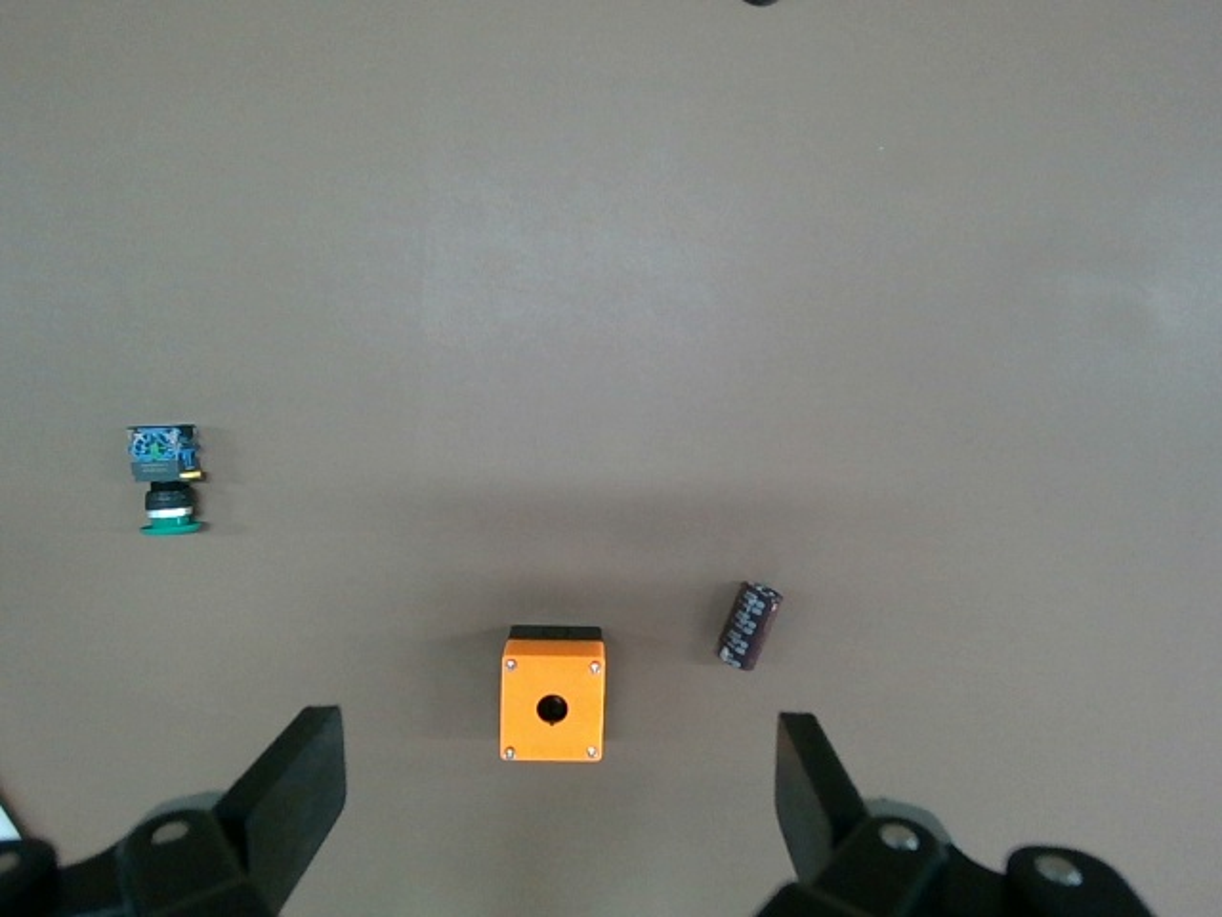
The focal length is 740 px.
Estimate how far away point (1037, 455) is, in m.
0.573
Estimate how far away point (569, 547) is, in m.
0.565
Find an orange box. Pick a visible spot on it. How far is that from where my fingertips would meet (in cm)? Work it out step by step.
Where the fingertips would meet: at (567, 730), depth ≈ 16.4 cm
Orange box: at (554, 667), depth ≈ 51.4 cm
Ahead = object depth - fingertip depth = 51.4 - 16.4 = 35.0 cm
Right of the fingertips ≈ -3.2 cm
Down from the fingertips ≈ 8.4 cm
Distance = √(ahead² + right² + down²) = √(35.0² + (-3.2)² + 8.4²) = 36.1 cm
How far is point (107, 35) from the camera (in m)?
0.503
